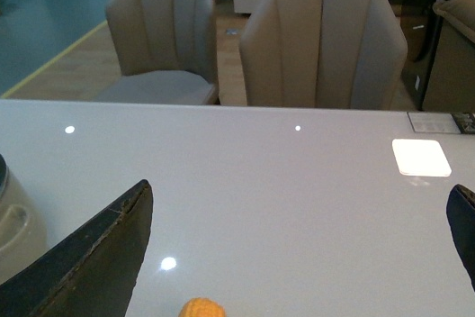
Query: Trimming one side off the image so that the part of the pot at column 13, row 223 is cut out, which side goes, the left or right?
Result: left
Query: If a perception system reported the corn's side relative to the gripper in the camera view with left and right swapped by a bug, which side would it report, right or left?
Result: right
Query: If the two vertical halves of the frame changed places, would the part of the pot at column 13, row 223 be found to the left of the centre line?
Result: no
